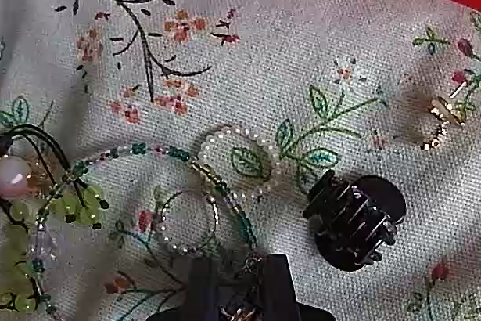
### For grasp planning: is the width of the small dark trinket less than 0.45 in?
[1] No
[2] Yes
[1] No

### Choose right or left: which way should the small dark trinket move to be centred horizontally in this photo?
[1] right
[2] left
[2] left

